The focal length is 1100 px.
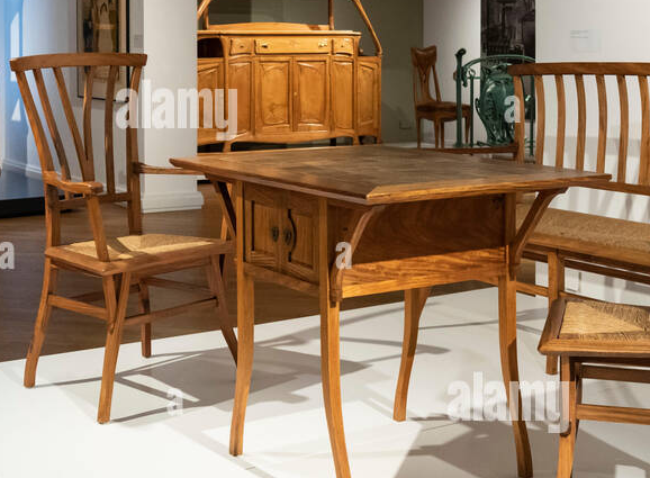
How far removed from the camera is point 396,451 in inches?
111

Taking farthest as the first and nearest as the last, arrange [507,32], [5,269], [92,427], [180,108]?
[507,32] > [180,108] > [5,269] > [92,427]

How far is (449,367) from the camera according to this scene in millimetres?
3586

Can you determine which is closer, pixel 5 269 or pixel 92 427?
pixel 92 427

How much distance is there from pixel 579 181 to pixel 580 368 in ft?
1.86

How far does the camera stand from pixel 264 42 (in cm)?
1004

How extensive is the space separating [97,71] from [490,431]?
6.00 m

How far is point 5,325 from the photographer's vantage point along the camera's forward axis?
451 centimetres

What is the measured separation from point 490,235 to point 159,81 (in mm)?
5436

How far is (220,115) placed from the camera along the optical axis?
9.81 m

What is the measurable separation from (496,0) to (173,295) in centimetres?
714

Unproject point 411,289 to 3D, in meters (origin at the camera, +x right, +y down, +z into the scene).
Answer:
(0.21, 0.12, 2.83)

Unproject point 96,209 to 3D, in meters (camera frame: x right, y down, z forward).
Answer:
(-0.62, -0.08, 2.94)

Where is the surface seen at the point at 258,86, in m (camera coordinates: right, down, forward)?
(-0.61, -1.40, 10.05)

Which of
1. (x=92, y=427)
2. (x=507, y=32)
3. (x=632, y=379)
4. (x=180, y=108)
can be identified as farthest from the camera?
(x=507, y=32)

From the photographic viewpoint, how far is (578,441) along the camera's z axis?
2950mm

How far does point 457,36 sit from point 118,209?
5.08m

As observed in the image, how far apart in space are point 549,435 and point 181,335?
1.54 meters

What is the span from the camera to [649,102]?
4077 millimetres

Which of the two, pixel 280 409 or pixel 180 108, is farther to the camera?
pixel 180 108

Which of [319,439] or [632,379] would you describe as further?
[319,439]

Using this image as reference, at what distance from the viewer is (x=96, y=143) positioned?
8692 millimetres

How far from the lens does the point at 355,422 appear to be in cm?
302
